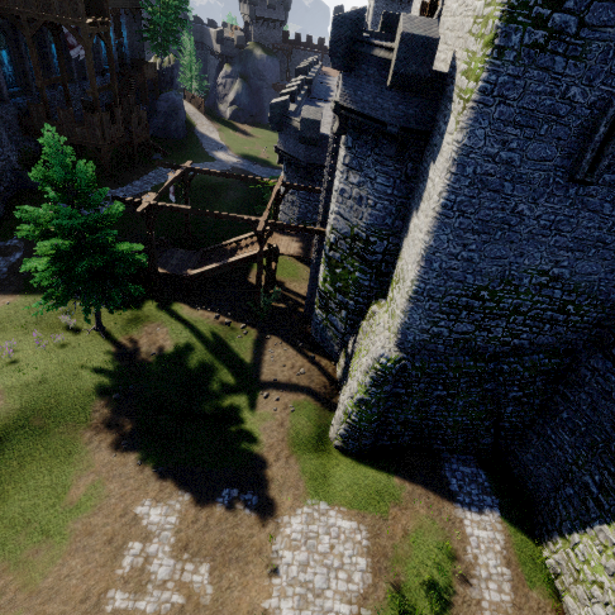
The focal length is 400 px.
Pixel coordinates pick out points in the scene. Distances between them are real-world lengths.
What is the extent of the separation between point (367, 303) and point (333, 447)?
288 inches

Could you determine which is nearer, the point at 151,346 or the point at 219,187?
the point at 151,346

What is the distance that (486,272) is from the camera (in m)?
14.5

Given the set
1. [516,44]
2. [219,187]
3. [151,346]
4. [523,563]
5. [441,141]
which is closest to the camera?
[516,44]

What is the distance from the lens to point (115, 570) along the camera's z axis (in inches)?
612

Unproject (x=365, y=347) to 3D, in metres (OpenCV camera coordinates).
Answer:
(2.91, 1.90, 19.89)

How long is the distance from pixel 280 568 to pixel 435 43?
19352mm

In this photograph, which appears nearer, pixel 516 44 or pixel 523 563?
pixel 516 44

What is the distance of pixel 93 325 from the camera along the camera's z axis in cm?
2423

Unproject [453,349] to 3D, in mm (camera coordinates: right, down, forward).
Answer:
(6291, 1761, 16943)

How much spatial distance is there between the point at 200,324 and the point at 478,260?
1643 cm

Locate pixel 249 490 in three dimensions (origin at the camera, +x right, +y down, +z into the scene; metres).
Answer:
(-2.33, 7.65, 17.86)

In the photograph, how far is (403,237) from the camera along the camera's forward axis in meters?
17.9

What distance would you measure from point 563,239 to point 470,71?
655 centimetres

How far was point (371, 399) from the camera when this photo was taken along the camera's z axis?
17774mm

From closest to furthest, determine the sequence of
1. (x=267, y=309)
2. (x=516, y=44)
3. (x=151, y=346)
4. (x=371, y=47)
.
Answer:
(x=516, y=44)
(x=371, y=47)
(x=151, y=346)
(x=267, y=309)

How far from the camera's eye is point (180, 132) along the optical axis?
52491 millimetres

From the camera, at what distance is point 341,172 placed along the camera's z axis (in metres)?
18.9

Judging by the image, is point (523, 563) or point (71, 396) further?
point (71, 396)

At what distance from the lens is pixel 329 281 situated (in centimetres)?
2231

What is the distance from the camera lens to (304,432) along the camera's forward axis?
65.9 ft

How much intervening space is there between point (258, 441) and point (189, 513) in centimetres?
401

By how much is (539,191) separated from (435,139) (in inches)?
166
